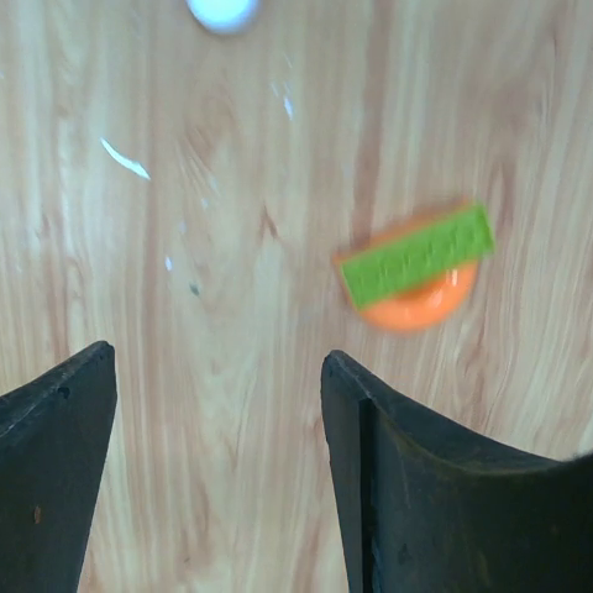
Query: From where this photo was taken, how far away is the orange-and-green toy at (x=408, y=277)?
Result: ~33.8 centimeters.
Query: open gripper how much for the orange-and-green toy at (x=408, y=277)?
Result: ~9.7 centimeters.
